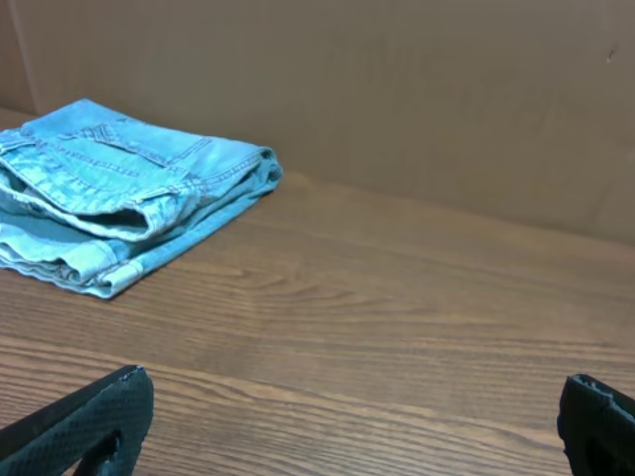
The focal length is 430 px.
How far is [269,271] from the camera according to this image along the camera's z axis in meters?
0.411

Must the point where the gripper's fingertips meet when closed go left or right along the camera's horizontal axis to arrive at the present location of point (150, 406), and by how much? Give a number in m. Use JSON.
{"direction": "left", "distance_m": 0.046}

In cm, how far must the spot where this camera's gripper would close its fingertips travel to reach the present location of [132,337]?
26.6

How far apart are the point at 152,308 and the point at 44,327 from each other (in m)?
0.069

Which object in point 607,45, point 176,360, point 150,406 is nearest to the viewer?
point 150,406

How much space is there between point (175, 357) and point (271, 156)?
1.076 ft

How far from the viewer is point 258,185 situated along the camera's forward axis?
0.524 metres

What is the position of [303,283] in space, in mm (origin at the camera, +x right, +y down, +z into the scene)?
(-12, 43, 405)

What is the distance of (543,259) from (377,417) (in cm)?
35.7

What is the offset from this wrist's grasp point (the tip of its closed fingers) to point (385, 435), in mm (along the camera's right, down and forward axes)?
(37, 96, 184)

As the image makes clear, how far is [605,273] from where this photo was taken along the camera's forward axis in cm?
52.4

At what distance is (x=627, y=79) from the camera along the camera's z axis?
0.497 metres

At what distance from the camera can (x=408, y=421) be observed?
29.0 cm

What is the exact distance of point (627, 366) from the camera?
14.69 inches

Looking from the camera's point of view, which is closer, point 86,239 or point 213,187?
point 86,239

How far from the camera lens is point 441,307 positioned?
40.7 cm

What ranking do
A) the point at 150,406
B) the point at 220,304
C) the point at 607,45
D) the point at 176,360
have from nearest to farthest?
the point at 150,406 → the point at 176,360 → the point at 220,304 → the point at 607,45

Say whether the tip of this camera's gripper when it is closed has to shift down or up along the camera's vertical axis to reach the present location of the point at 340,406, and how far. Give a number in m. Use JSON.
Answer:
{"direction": "down", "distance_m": 0.082}

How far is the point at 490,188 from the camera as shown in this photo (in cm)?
59.9

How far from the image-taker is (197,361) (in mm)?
308

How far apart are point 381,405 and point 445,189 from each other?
388mm

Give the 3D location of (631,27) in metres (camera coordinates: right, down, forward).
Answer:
(0.367, -0.247, 0.465)

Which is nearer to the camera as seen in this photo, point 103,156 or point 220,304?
point 220,304

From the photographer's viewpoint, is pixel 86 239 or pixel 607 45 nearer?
pixel 86 239

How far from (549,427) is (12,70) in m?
0.737

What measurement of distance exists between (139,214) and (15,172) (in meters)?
0.110

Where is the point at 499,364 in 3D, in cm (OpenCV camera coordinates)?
(15.5, 10.8, 35.2)
